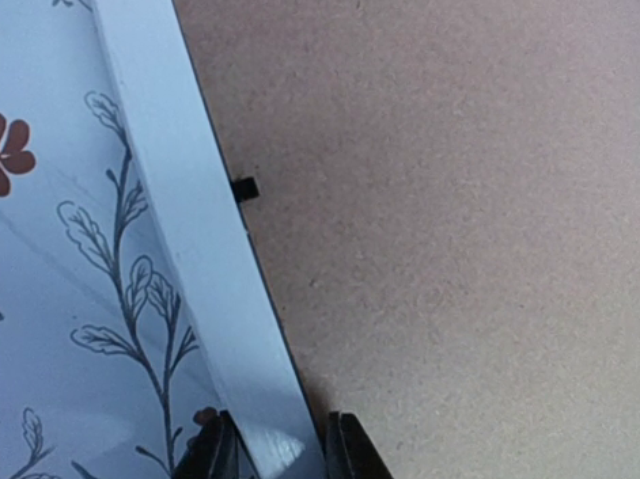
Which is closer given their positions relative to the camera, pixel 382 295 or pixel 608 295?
pixel 382 295

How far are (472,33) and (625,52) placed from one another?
3.66 inches

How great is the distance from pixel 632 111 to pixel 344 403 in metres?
0.158

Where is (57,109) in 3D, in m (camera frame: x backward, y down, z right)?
(-0.084, -0.027, -0.055)

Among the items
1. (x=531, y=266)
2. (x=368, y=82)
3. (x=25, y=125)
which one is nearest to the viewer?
(x=25, y=125)

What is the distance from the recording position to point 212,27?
0.094 metres

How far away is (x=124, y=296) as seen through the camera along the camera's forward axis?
0.091 meters

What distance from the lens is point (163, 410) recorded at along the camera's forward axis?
0.095 metres

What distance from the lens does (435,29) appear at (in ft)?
0.383

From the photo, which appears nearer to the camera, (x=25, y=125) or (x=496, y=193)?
(x=25, y=125)

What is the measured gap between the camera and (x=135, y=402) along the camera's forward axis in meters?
0.092

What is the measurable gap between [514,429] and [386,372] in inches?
2.16

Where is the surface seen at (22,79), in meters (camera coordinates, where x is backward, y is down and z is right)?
(-0.081, -0.034, -0.064)

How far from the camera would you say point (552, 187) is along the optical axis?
0.133 metres

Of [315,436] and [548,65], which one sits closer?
[315,436]

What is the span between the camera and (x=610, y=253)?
5.76 inches

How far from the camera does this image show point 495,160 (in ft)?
0.405

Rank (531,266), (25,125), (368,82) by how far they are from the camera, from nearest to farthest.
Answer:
(25,125) < (368,82) < (531,266)

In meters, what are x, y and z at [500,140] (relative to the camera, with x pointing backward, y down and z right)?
(-0.124, -0.027, 0.052)

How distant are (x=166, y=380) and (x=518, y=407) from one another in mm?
102

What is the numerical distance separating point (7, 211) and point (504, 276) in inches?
4.96

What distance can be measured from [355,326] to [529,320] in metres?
0.059

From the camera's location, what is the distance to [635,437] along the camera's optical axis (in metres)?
0.162
